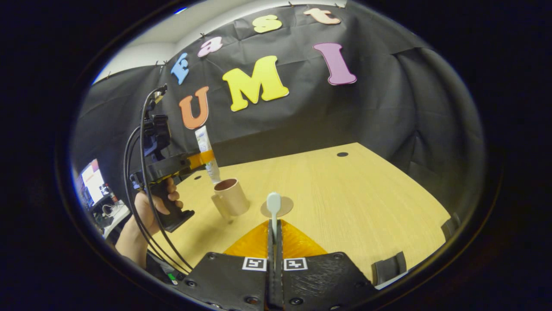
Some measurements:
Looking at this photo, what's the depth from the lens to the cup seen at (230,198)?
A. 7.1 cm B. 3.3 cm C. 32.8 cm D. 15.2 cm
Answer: C.
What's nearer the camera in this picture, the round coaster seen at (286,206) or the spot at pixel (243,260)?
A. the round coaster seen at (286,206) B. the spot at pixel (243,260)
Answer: B.
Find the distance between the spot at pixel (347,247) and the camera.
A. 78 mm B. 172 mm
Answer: B.
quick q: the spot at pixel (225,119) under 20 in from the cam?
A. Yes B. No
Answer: B.
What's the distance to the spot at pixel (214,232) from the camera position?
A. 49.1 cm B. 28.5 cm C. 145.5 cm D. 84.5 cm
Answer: B.
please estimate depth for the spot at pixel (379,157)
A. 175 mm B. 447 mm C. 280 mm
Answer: B.
